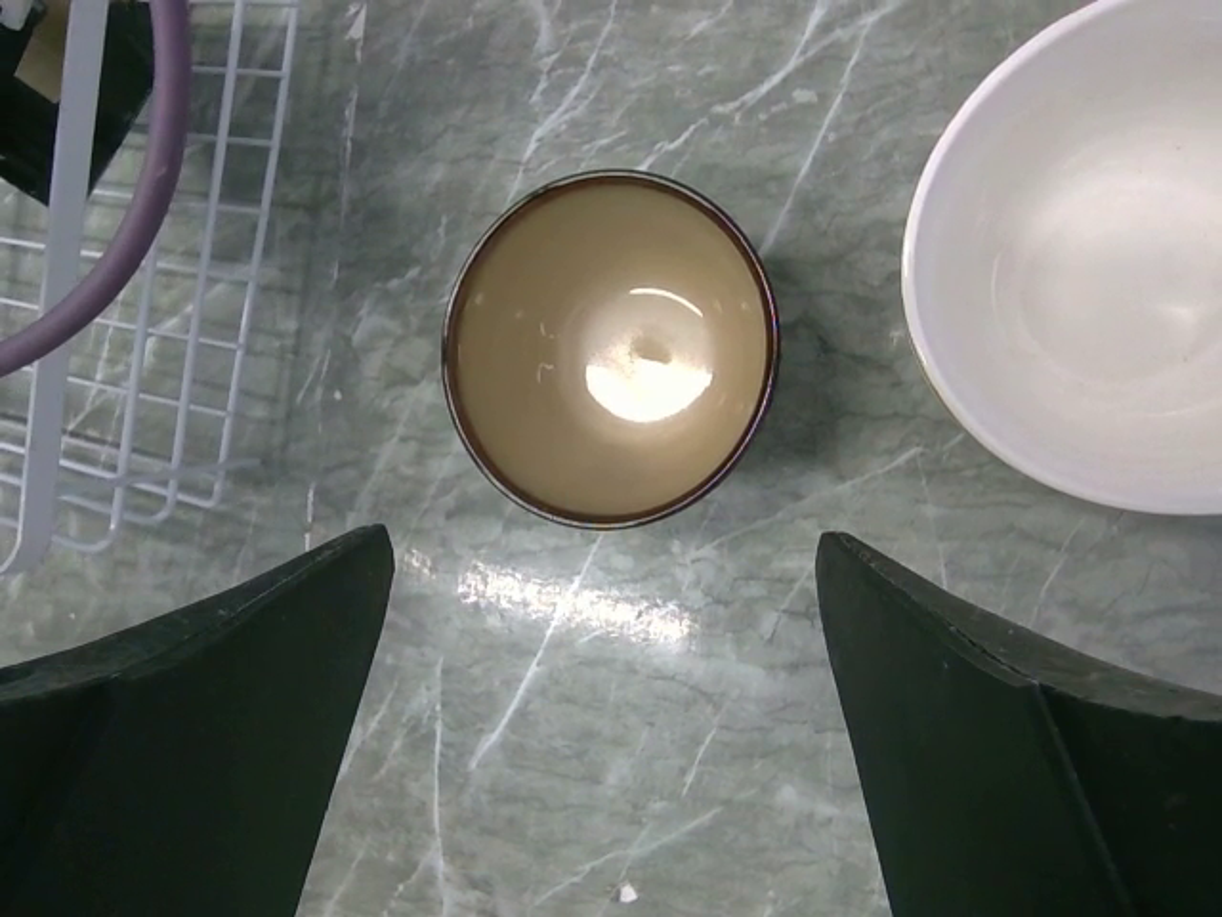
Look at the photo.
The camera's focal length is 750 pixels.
How much jaw opening does the beige bowl require? 0.111m
Of the dish rack and the beige bowl, which is a longer way from the camera? the dish rack
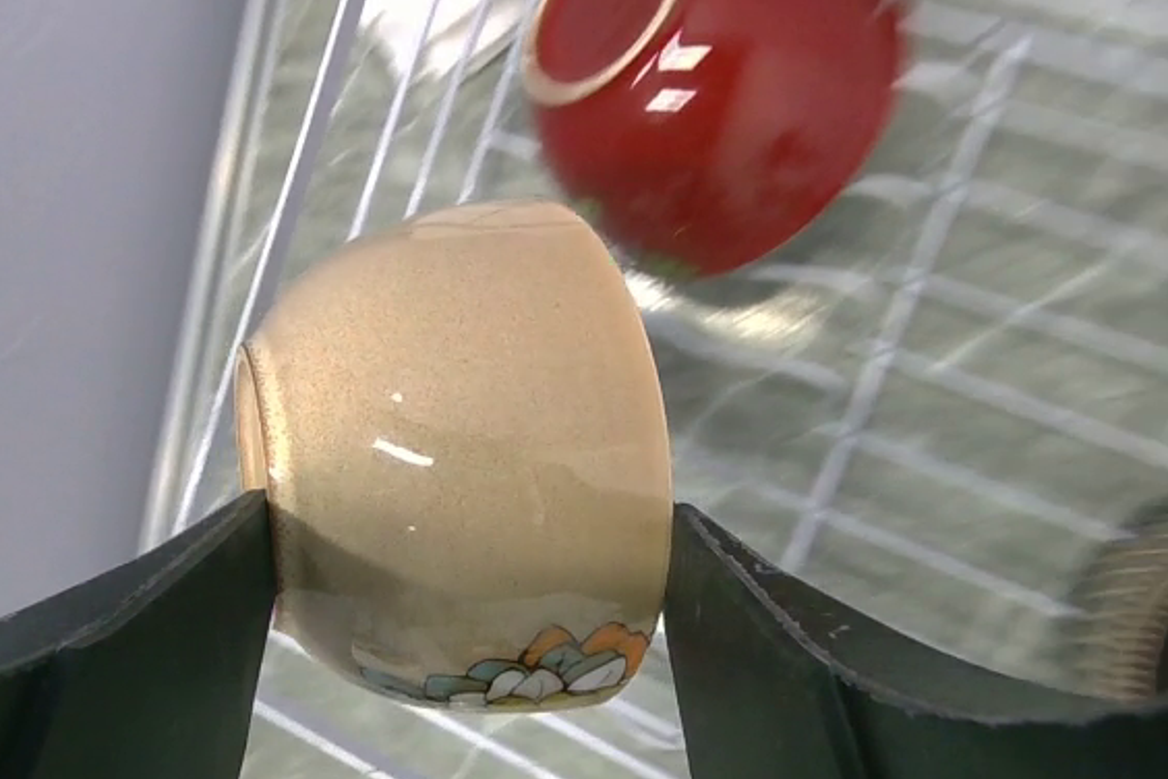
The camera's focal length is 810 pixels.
Of the dark red bowl @ (713, 56) and the beige bowl @ (452, 419), which is a longer way from the camera? the dark red bowl
